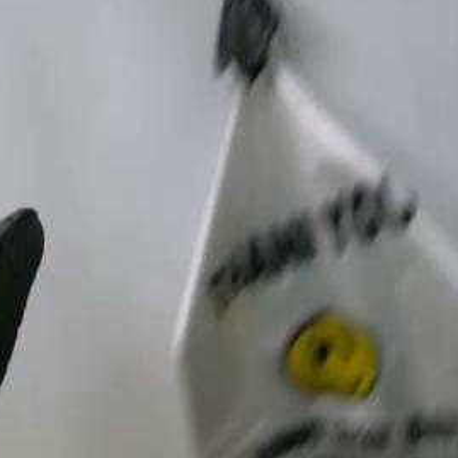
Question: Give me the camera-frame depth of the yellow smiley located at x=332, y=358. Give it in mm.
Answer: About 509 millimeters from the camera.

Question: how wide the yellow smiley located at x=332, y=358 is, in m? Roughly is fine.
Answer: It's about 0.09 meters across.

